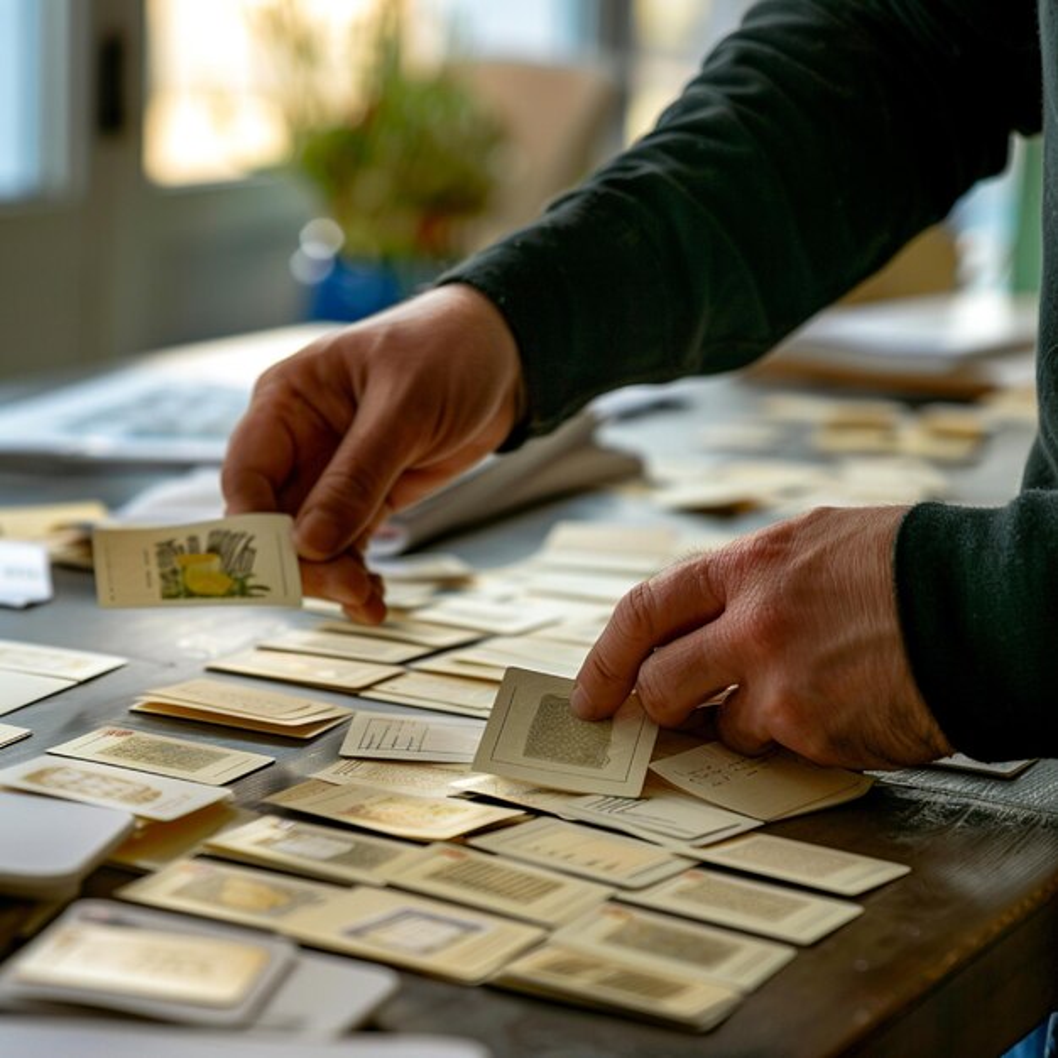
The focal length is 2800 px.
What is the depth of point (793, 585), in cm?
92.6
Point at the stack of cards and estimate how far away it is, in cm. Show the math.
Position in the image: (242, 708)
Opposite edges: (141, 698), (345, 719)
Size in the image = √((345 − 141)² + (719 − 698)²) = 205 px
Actual size ≈ 7.2 cm
Distance from the camera = focal length × actual size / size in the image = 2800 × 7.2 / 205 = 98.3 cm
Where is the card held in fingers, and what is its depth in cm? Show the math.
Position in the image: (200, 563)
Opposite edges: (95, 568), (296, 560)
Size in the image = √((296 − 95)² + (568 − 560)²) = 201 px
Actual size ≈ 8.0 cm
Distance from the camera = focal length × actual size / size in the image = 2800 × 8.0 / 201 = 111.4 cm
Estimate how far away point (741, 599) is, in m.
0.935
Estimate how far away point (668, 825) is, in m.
0.884
